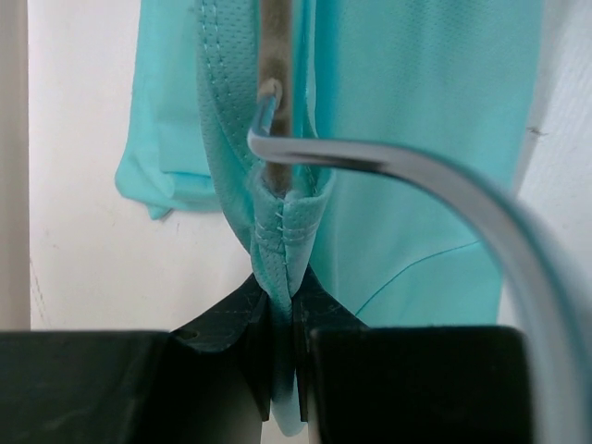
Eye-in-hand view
**Question:** How far is the t-shirt at (416,139) away from pixel (14,67)? In mm, please. A rough figure will do.
**Answer:** 497 mm

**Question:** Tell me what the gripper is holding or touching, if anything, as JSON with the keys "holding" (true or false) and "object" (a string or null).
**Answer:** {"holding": true, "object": "teal fabric"}

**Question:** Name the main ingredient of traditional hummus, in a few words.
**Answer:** Chickpeas

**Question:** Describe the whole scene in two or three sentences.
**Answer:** Teal fabric, which looks like a garment, lies over a pale surface. A curved, shiny metal rod that looks like a hanger hook crosses the view in front of it, next to a brownish-grey bar. Two black gripper fingers at the bottom are closed on a bunched part of the fabric.

